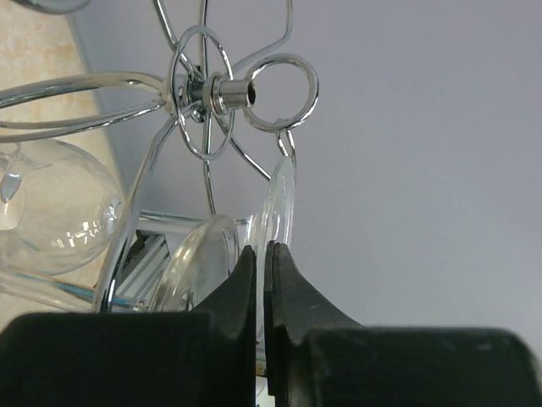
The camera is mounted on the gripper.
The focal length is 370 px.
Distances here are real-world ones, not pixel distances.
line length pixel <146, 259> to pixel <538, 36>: 66.6 centimeters
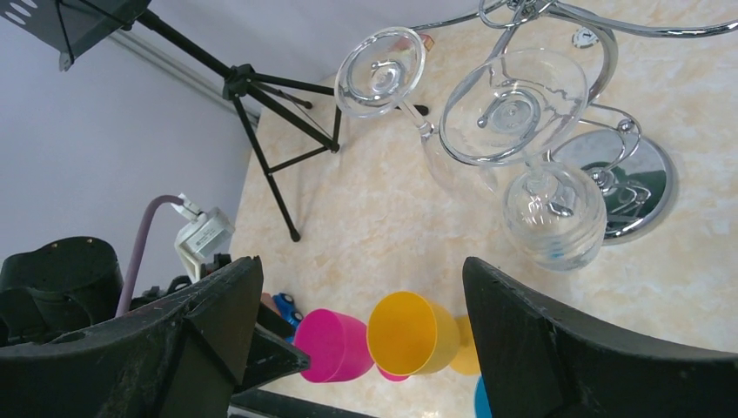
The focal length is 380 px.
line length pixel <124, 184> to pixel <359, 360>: 68.1 centimeters
